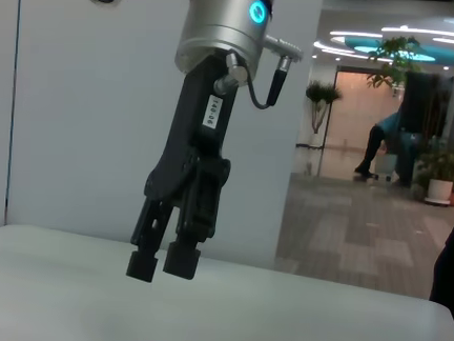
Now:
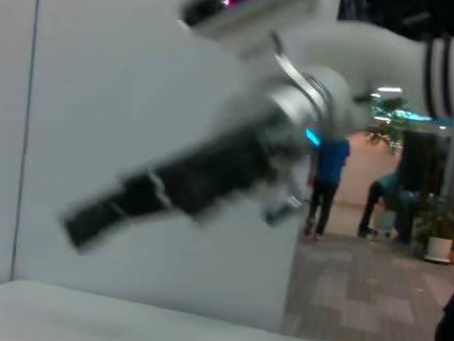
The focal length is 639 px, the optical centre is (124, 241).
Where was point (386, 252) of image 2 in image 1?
[386, 195]
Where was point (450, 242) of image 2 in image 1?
[451, 184]
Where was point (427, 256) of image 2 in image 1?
[427, 198]
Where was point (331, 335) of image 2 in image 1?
[329, 278]
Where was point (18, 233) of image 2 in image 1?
[10, 177]
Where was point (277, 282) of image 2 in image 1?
[271, 220]
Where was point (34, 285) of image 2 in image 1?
[28, 229]
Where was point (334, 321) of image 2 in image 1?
[333, 265]
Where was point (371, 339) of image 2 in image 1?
[369, 281]
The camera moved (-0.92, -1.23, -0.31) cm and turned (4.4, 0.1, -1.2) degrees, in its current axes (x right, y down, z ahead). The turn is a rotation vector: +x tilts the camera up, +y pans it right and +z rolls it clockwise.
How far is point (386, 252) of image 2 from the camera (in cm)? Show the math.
In image 1: (386, 195)
Lens distortion: small
Without the rotation = (386, 195) rotated by (-4.4, -0.1, 1.2) degrees = (385, 250)
Shift in y = 250 − 252 = -2 px, too small to triangulate
Estimated depth ≈ 463.2 cm
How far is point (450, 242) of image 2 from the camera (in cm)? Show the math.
In image 1: (451, 184)
Lens distortion: small
Without the rotation = (451, 184) rotated by (-4.4, -0.1, 1.2) degrees = (449, 240)
Shift in y = 240 − 242 = -2 px, too small to triangulate
Estimated depth ≈ 438.6 cm
